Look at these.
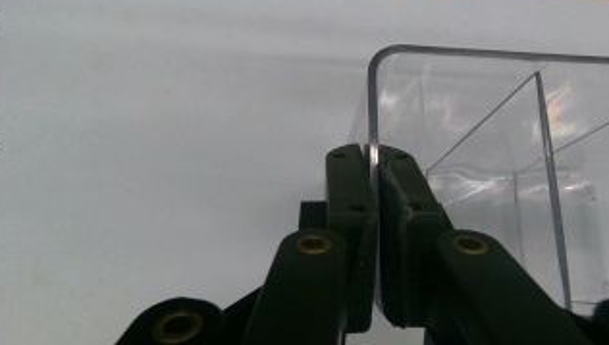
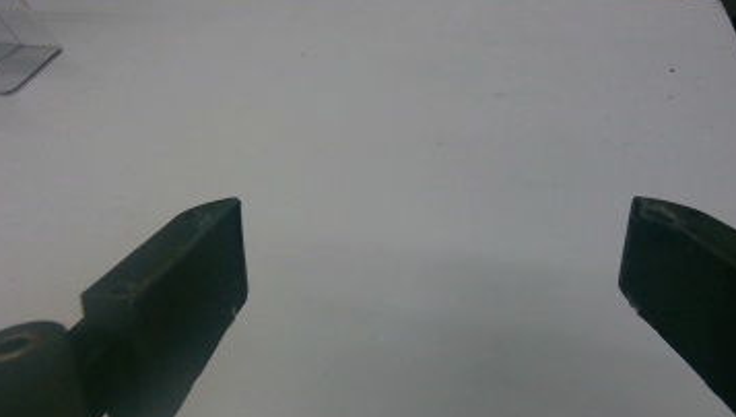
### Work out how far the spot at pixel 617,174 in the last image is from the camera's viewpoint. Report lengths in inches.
8.4

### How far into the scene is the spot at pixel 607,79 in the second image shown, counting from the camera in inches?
9.9

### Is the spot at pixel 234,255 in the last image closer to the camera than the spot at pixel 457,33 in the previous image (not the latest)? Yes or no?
Yes.

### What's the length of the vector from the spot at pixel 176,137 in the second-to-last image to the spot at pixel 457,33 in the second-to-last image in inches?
5.9

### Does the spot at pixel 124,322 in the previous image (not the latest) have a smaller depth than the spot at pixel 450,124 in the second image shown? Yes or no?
Yes.

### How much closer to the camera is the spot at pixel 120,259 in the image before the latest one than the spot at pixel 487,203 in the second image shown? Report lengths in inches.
1.3

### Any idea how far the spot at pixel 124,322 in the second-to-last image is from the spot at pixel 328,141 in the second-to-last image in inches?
4.6

